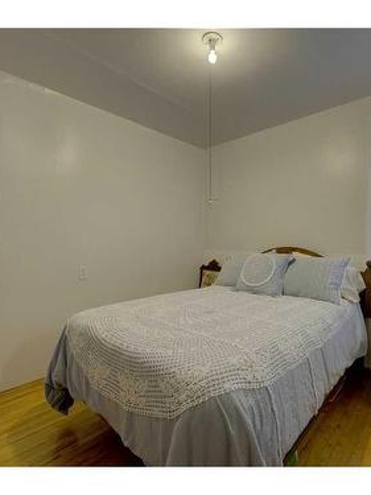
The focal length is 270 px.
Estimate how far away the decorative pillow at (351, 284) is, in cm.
213.1
